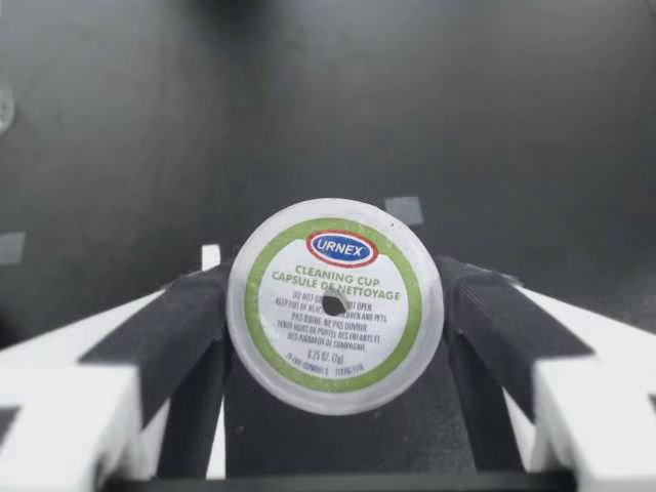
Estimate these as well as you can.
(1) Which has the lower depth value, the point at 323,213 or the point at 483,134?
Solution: The point at 323,213
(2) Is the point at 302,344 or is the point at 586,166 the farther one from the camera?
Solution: The point at 586,166
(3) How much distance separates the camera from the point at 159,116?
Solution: Roughly 38.2 centimetres
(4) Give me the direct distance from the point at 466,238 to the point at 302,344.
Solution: Roughly 24.5 centimetres
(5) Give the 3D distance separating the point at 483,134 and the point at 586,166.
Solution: Roughly 6.1 centimetres
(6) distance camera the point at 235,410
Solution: Roughly 29.3 centimetres
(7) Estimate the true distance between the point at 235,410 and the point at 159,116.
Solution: Roughly 18.3 centimetres
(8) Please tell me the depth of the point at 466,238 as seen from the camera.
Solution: Roughly 34.5 centimetres
